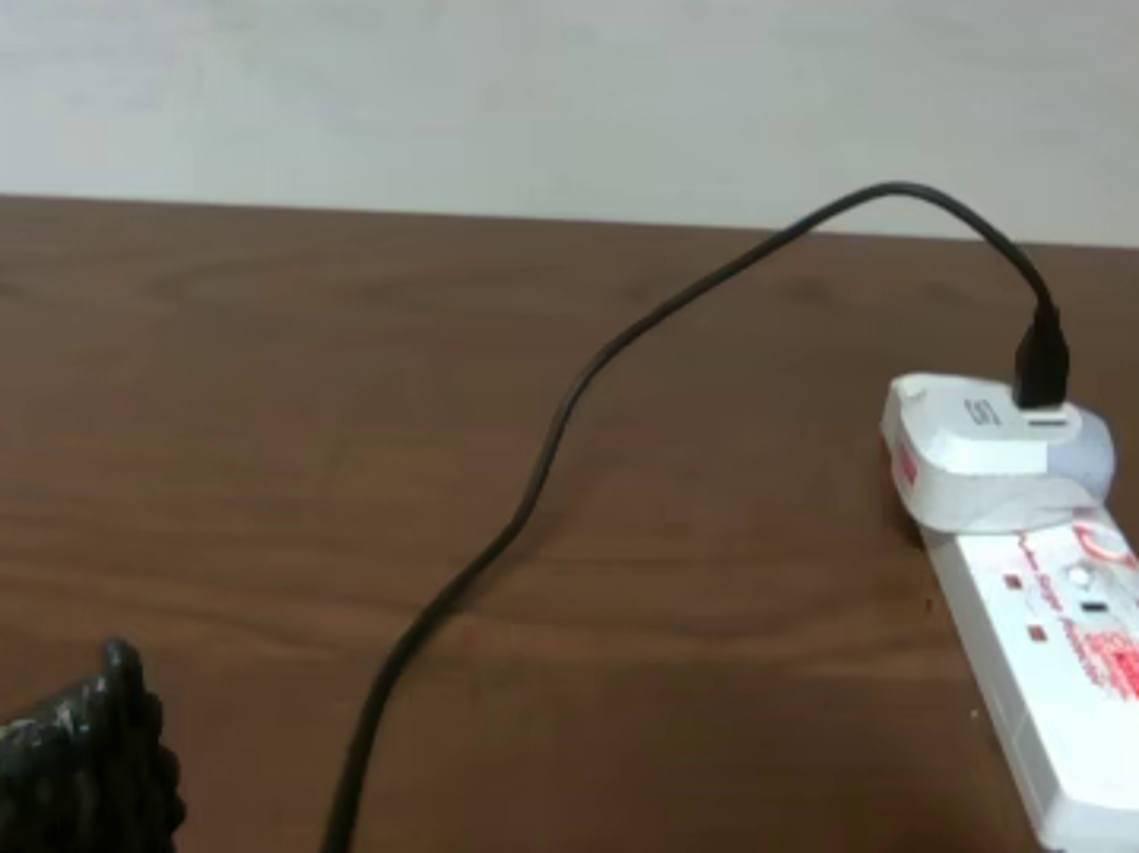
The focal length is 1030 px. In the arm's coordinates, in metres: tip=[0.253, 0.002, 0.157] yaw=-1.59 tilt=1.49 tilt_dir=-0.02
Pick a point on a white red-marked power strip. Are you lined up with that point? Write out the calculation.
White red-marked power strip: pixel (1083, 635)
Where the gripper would land if lowered straight down: below the picture
Gap right in the picture ≈ 0.129 m
Gap up in the picture ≈ 0.163 m
Picture right, in the arm's axes = (cos(yaw), sin(yaw)) = (cos(-1.59), sin(-1.59)) = (-0.019, -1.000)
Picture up, in the arm's axes = (-sin(yaw), cos(yaw)) = (1.000, -0.019)
Move = gap right × picture right + gap up × picture up = 0.129 × (-0.019, -1.000) + 0.163 × (1.000, -0.019) = (0.161, -0.132) m
New position = tip + move = (0.253, 0.002) + (0.161, -0.132) = (0.414, -0.130) m
Length of the move = √(0.161² + (-0.132)²) = 0.208 m
Lined up (within 0.02 m)? 0.208 ≥ 0.02, so no
